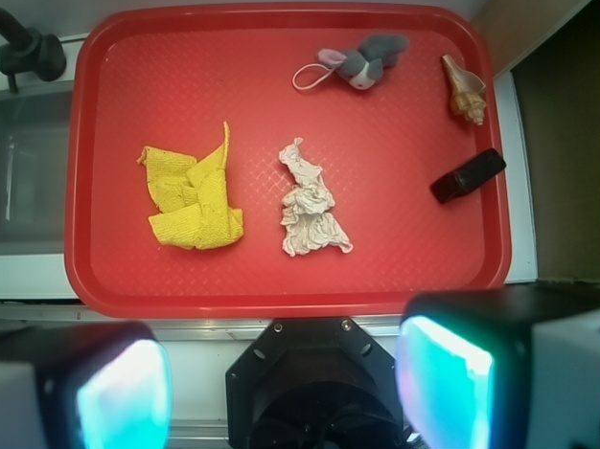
For this image, is the small dark block at column 469, row 175 less than 10 centimeters away from the camera?

no

What depth does the camera see point column 339, row 56 at?

27.6 centimeters

What's the range from the camera to point column 73, row 215?

26.9 centimeters

